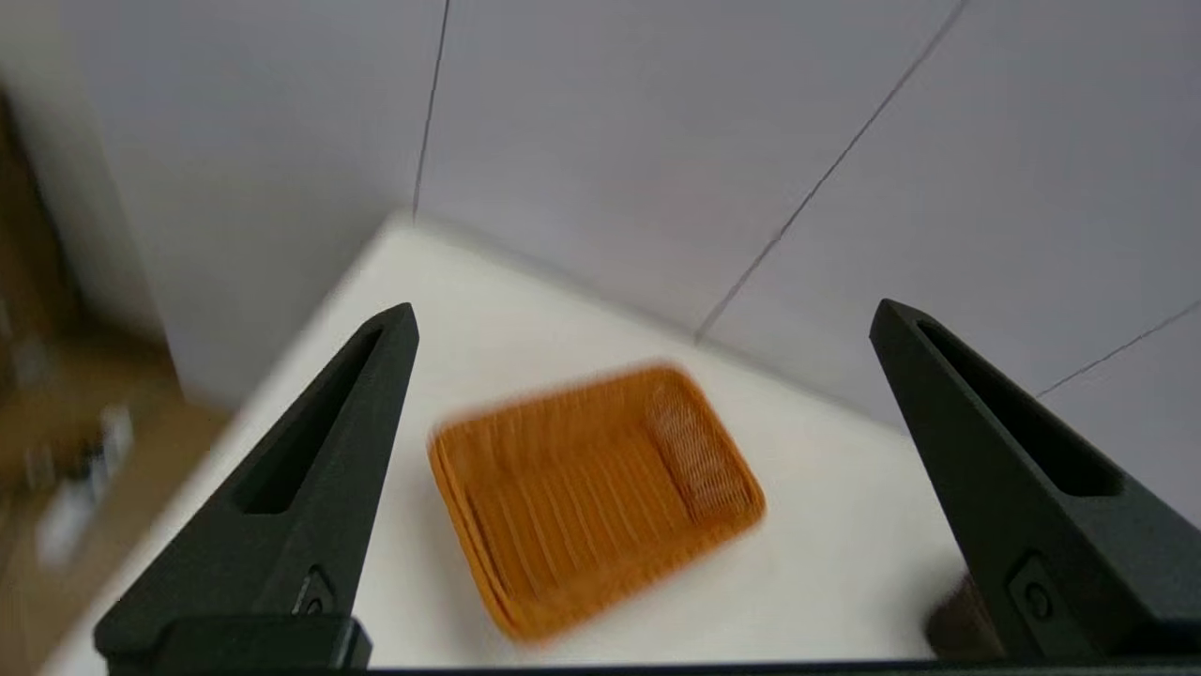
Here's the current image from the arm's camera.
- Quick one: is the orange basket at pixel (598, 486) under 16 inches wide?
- Yes
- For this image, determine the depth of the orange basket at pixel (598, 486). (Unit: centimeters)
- 63.1 centimeters
